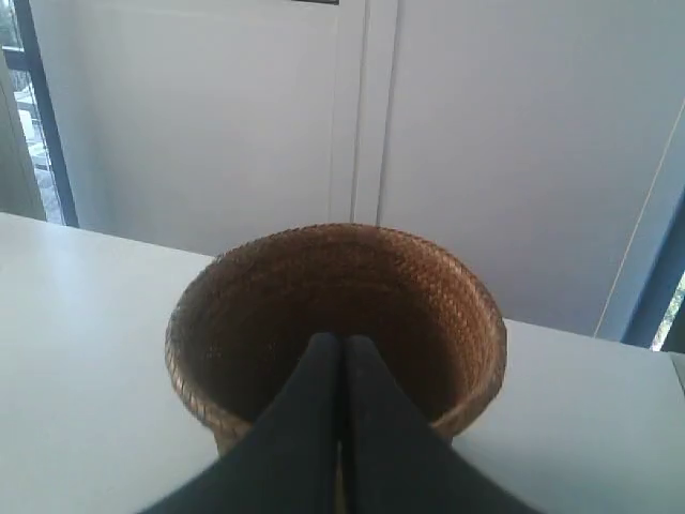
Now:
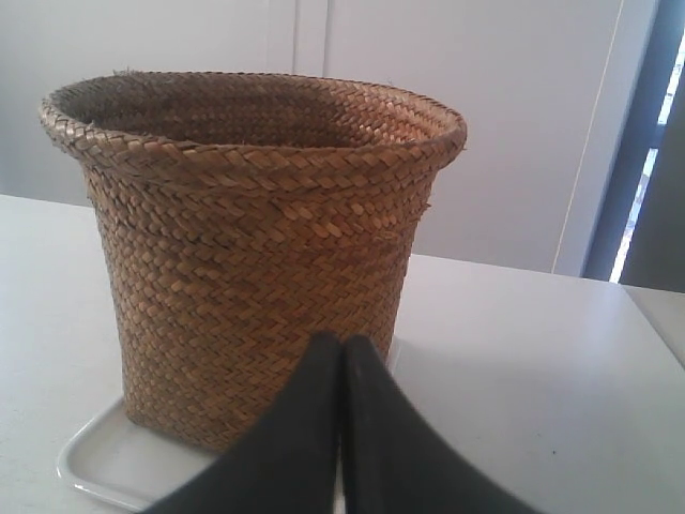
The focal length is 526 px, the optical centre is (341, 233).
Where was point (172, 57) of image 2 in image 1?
[243, 83]
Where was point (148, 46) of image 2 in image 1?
[220, 72]
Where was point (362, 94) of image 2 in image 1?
[420, 251]
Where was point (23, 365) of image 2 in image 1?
[147, 451]
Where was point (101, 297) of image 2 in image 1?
hidden
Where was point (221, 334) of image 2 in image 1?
out of view
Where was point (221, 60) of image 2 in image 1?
[288, 87]
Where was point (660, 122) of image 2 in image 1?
out of view
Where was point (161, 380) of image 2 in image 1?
out of view
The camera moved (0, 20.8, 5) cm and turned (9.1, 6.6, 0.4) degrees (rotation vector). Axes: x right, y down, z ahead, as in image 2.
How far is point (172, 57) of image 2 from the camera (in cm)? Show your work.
Match in image 1: (243, 83)
Lens distortion: small
Without the rotation = (243, 83) rotated by (-9.1, -6.6, -0.4) degrees = (182, 168)
Parallax in y = 168 - 57 = 111 px
Pixels from centre = 168 - 233 = -65 px
Depth = (focal length * move down - pixels from centre * move ahead) / parallax = (526 * 20.8 - (-65) * 5) / 111 = (10940.8 - (-325)) / 111 = 11265.8 / 111 = 101.5 cm
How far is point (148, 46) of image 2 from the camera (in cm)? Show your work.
Match in image 1: (220, 72)
Lens distortion: small
Without the rotation = (220, 72) rotated by (-9.1, -6.6, -0.4) degrees = (159, 157)
Parallax in y = 157 - 46 = 111 px
Pixels from centre = 157 - 233 = -76 px
Depth = (focal length * move down - pixels from centre * move ahead) / parallax = (526 * 20.8 - (-76) * 5) / 111 = (10940.8 - (-380)) / 111 = 11320.8 / 111 = 102.0 cm
